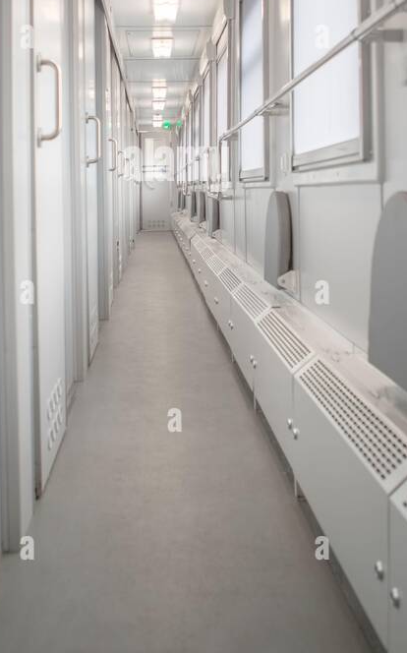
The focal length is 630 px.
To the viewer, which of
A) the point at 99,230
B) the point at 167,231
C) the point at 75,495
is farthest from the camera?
the point at 167,231

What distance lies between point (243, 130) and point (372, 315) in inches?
133

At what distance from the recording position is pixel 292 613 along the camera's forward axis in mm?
1844

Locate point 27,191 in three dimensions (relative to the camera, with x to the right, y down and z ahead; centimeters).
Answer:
(-60, -46, 207)

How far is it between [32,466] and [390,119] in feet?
5.58

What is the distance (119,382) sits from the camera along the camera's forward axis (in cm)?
388

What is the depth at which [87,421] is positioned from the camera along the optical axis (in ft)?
10.6

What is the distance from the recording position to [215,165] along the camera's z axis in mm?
6869

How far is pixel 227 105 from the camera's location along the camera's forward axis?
581 cm

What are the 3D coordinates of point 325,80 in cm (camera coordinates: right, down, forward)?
(52, -104, 254)

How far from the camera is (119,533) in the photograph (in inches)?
87.5

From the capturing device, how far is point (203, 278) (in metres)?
6.26

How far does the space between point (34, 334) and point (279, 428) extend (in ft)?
3.31

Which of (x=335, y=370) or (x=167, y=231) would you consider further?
(x=167, y=231)

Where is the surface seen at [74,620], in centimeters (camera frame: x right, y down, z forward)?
(-34, 74, 180)

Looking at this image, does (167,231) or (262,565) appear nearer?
(262,565)

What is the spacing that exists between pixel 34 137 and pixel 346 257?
1219 millimetres

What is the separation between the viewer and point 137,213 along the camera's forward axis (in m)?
15.5

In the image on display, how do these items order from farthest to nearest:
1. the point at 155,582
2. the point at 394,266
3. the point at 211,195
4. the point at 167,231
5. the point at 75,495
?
the point at 167,231 → the point at 211,195 → the point at 75,495 → the point at 155,582 → the point at 394,266

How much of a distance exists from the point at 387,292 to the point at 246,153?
11.1 ft

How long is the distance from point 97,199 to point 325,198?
290 centimetres

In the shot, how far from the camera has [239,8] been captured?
490 centimetres
